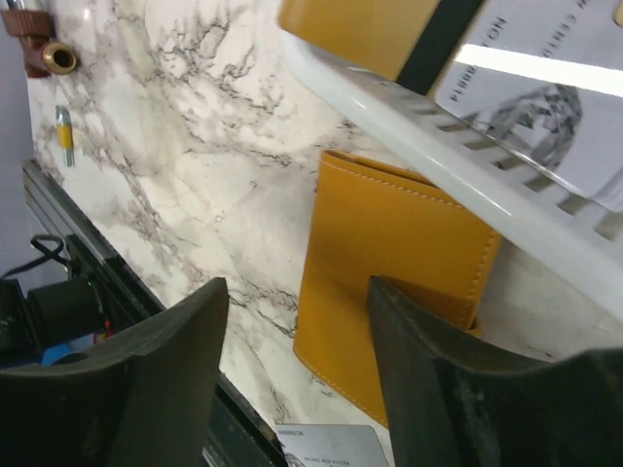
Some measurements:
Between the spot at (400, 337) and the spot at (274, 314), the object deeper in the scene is the spot at (274, 314).
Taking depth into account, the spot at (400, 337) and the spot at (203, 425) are 7 cm apart.
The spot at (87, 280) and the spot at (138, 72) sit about 24 cm from each other.
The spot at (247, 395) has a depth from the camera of 26 cm.
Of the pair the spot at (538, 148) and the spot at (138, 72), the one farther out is the spot at (138, 72).
